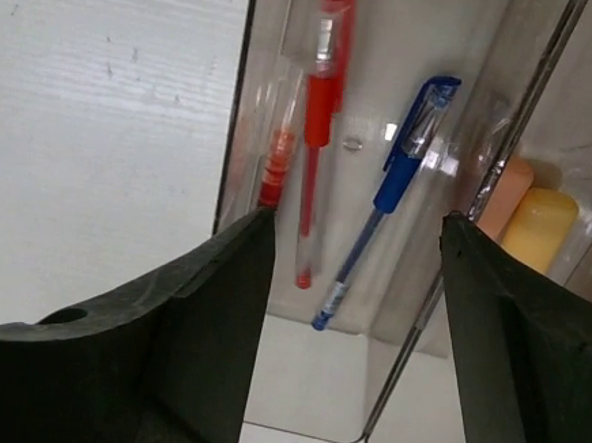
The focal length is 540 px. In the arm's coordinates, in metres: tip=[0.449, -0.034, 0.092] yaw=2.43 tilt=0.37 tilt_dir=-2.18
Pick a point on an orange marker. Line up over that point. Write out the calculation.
Orange marker: pixel (506, 199)
Going straight down, the gripper lands at: (370, 111)
Error right in the picture ≈ 0.055 m
Error up in the picture ≈ -0.030 m
Picture right, in the arm's axes = (cos(yaw), sin(yaw)) = (cos(2.43), sin(2.43)) = (-0.757, 0.653)
Picture up, in the arm's axes = (-sin(yaw), cos(yaw)) = (-0.653, -0.757)
Move = error right · picture right + error up · picture up = 0.055 · (-0.757, 0.653) + (-0.030) · (-0.653, -0.757) = (-0.022, 0.059) m
Target = tip + move = (0.449, -0.034) + (-0.022, 0.059) = (0.427, 0.025) m
Length of the move = √((-0.022)² + 0.059²) = 0.063 m
Lined up before moving (within 0.02 m)? 0.063 ≥ 0.02, so no
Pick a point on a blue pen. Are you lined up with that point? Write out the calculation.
Blue pen: pixel (399, 169)
Going straight down, the gripper lands at: (370, 111)
Error right in the picture ≈ 0.011 m
Error up in the picture ≈ -0.022 m
Picture right, in the arm's axes = (cos(yaw), sin(yaw)) = (cos(2.43), sin(2.43)) = (-0.757, 0.653)
Picture up, in the arm's axes = (-sin(yaw), cos(yaw)) = (-0.653, -0.757)
Move = error right · picture right + error up · picture up = 0.011 · (-0.757, 0.653) + (-0.022) · (-0.653, -0.757) = (0.006, 0.024) m
Target = tip + move = (0.449, -0.034) + (0.006, 0.024) = (0.455, -0.010) m
Length of the move = √(0.006² + 0.024²) = 0.025 m
Lined up (within 0.02 m)? 0.025 ≥ 0.02, so no
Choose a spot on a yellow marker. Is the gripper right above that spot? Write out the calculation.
Yellow marker: pixel (542, 227)
Going straight down, the gripper lands at: (370, 111)
Error right in the picture ≈ 0.070 m
Error up in the picture ≈ -0.043 m
Picture right, in the arm's axes = (cos(yaw), sin(yaw)) = (cos(2.43), sin(2.43)) = (-0.757, 0.653)
Picture up, in the arm's axes = (-sin(yaw), cos(yaw)) = (-0.653, -0.757)
Move = error right · picture right + error up · picture up = 0.070 · (-0.757, 0.653) + (-0.043) · (-0.653, -0.757) = (-0.025, 0.078) m
Target = tip + move = (0.449, -0.034) + (-0.025, 0.078) = (0.424, 0.044) m
Length of the move = √((-0.025)² + 0.078²) = 0.082 m
Lined up (within 0.02 m)? 0.082 ≥ 0.02, so no
